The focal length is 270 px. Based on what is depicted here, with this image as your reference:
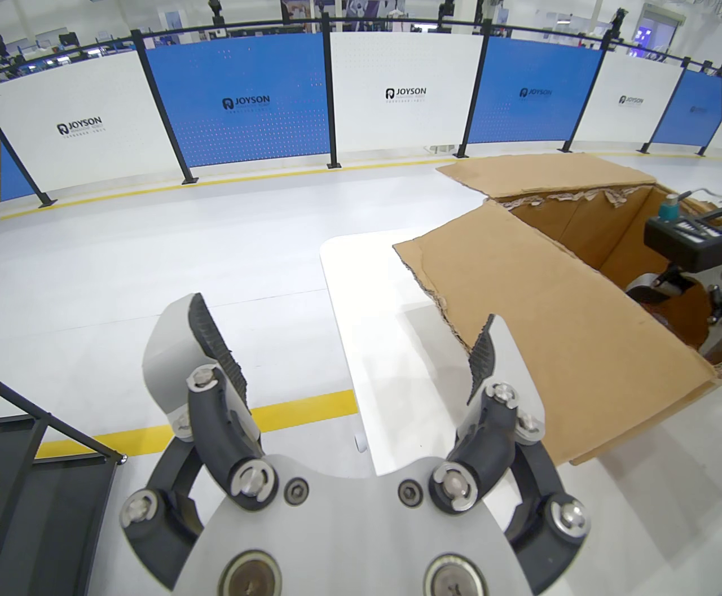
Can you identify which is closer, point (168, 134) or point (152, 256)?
point (152, 256)

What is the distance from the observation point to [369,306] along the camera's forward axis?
15.58 inches

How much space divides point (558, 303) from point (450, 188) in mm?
2567

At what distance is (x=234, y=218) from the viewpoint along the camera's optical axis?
2004 mm

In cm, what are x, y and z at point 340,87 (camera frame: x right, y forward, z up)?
(-8.1, 231.6, 191.6)

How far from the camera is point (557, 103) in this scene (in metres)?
2.709

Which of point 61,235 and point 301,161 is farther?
point 301,161

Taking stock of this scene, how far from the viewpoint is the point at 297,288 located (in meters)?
1.461

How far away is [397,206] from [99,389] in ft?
6.867

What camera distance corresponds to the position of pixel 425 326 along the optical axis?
0.369m

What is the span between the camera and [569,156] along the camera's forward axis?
40.2 centimetres

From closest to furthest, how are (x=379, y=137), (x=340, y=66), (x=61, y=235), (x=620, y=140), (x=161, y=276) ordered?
1. (x=161, y=276)
2. (x=61, y=235)
3. (x=340, y=66)
4. (x=379, y=137)
5. (x=620, y=140)

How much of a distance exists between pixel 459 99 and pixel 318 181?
1.620m

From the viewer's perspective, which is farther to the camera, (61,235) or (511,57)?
(511,57)

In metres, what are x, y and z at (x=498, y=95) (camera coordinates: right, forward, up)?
(1.488, 2.579, 2.096)

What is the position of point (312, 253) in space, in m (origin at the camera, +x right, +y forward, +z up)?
(-0.236, 1.688, 0.316)

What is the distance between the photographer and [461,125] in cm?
272.1

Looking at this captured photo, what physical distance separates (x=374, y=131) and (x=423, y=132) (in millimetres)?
518

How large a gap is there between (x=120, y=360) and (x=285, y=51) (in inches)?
98.77

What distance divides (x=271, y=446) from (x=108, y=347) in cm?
92.7

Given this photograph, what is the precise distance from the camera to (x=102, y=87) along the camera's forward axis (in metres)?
1.922

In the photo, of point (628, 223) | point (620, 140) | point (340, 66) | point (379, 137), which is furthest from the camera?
point (620, 140)

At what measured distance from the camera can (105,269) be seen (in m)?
1.584
